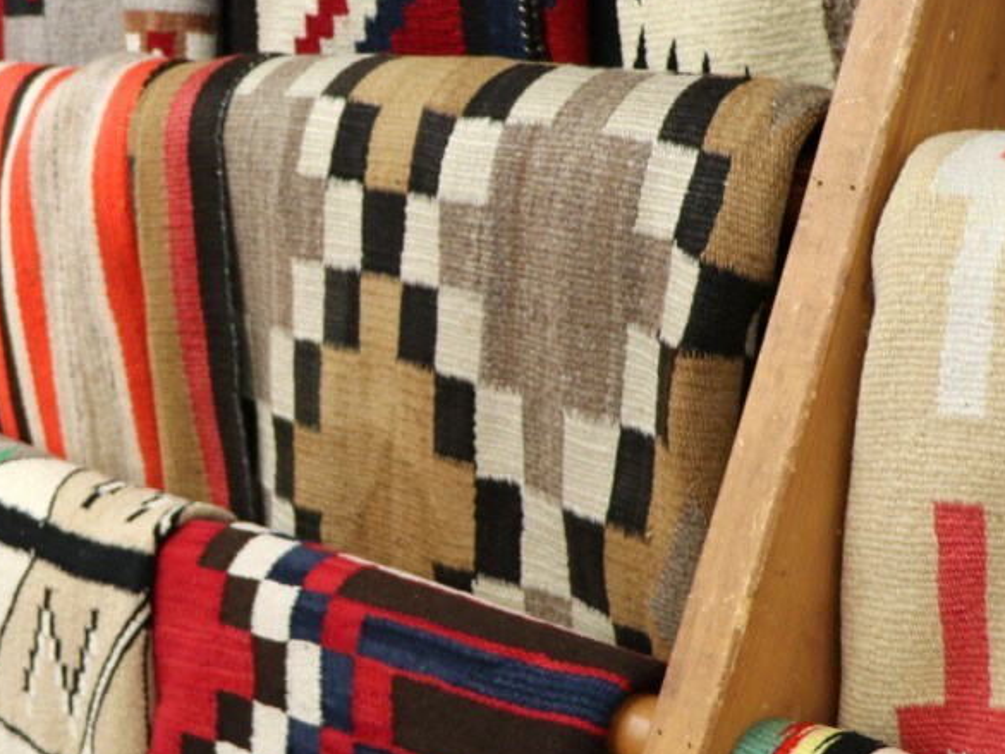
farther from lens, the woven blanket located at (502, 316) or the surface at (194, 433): the surface at (194, 433)
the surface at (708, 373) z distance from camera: 3.11 m
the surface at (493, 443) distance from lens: 3.38 m
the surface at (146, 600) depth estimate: 3.63 m
